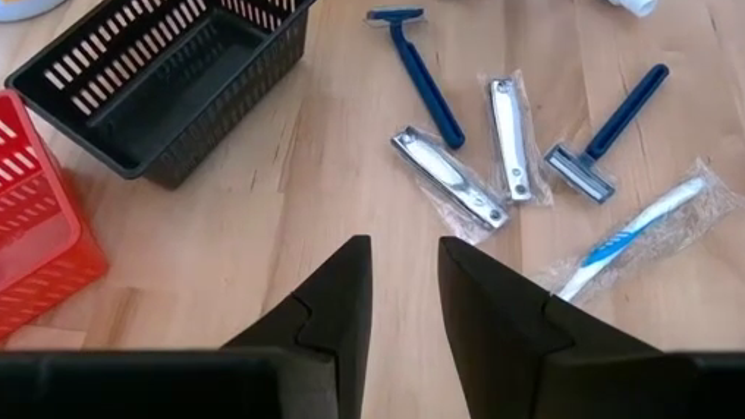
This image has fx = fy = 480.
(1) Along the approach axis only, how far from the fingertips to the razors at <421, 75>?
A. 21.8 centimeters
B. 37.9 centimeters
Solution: A
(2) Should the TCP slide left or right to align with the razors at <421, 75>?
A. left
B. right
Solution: B
